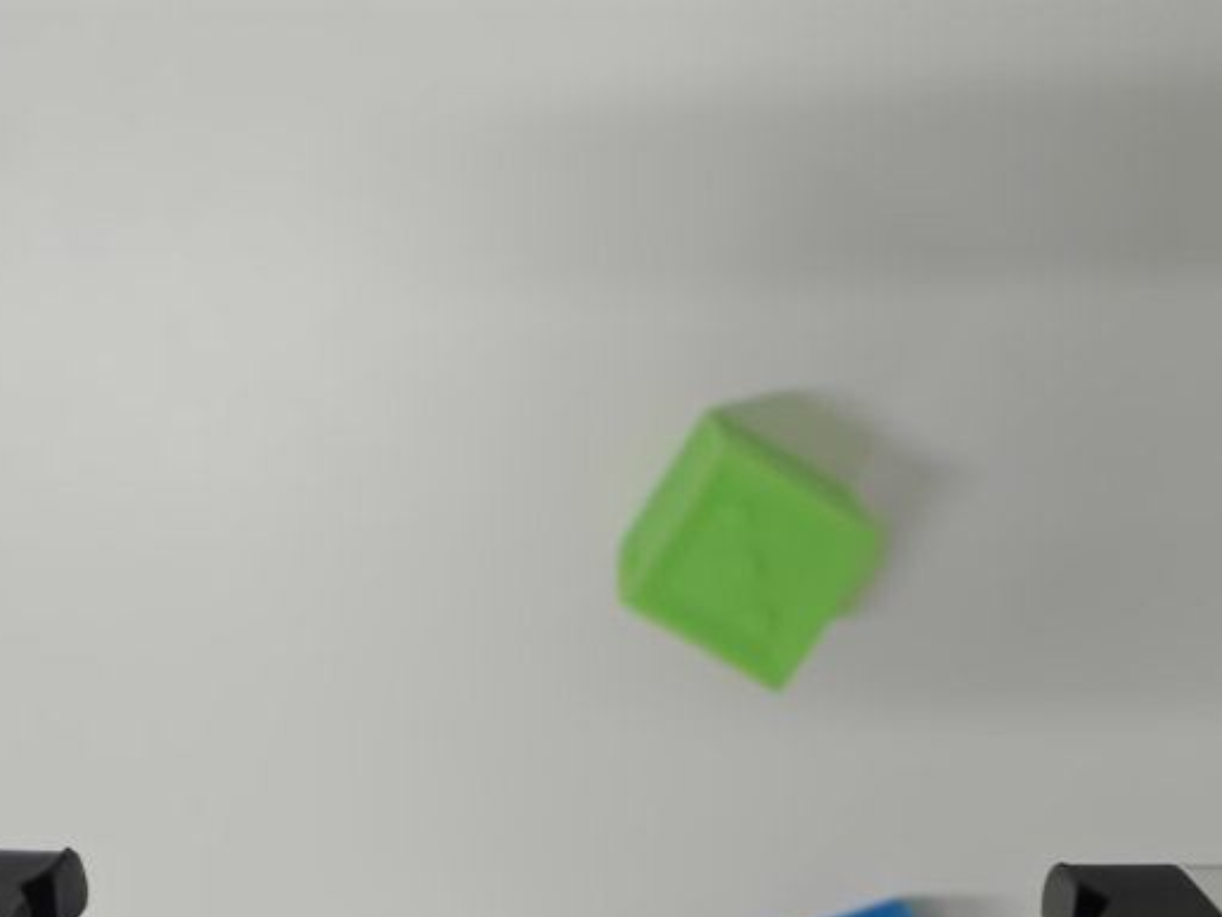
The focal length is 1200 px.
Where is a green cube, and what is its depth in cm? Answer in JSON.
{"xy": [747, 550], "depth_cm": 33.3}
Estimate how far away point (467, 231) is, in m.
0.359
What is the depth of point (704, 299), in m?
0.362
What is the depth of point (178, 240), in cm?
36.3
